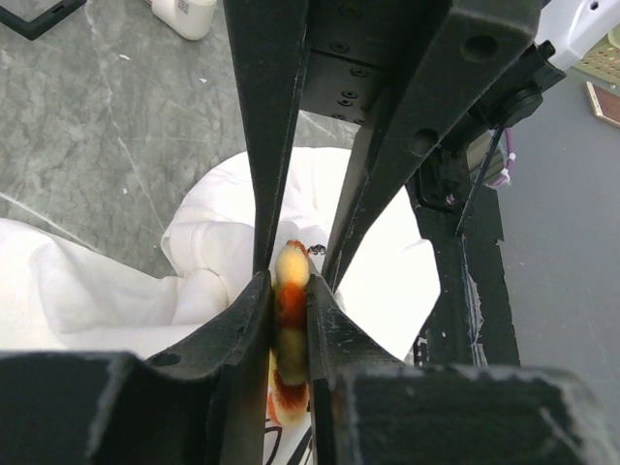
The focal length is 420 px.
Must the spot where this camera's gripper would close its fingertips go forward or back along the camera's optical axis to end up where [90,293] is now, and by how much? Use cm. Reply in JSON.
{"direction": "forward", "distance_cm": 11.7}

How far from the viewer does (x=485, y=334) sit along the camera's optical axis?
39.2cm

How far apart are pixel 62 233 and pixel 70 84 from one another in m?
0.127

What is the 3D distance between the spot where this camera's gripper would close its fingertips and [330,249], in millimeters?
22

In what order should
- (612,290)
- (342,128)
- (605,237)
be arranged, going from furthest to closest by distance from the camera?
(605,237)
(612,290)
(342,128)

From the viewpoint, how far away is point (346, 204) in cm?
15.2

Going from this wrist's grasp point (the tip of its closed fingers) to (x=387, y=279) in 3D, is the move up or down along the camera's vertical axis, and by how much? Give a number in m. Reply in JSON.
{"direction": "down", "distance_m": 0.023}

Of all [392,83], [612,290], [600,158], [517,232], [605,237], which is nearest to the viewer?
[392,83]

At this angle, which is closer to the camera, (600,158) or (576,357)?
(576,357)

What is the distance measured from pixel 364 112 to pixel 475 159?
1.164 feet

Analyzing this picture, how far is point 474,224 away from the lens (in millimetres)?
446

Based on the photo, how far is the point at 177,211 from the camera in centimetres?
30.9

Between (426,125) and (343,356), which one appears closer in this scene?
(343,356)

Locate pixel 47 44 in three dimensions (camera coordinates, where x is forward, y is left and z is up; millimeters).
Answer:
(332, 210, 151)

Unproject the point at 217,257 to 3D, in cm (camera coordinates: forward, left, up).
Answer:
(27.0, 6.0, -1.6)

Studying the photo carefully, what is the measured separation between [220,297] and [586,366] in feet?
1.311

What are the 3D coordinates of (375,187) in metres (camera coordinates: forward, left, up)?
(0.138, -0.022, 0.015)

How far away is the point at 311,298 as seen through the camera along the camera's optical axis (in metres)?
0.116

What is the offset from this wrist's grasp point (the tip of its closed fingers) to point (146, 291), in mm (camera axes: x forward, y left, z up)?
(134, 105, -21)

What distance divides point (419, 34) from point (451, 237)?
342 millimetres

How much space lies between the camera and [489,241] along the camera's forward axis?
0.446m

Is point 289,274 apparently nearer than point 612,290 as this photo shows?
Yes

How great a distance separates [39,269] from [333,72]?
22.9 cm

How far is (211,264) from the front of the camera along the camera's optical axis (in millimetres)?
271

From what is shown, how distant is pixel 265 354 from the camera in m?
0.110

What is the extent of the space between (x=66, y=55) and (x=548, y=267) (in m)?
0.519

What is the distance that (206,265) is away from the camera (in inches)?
10.74
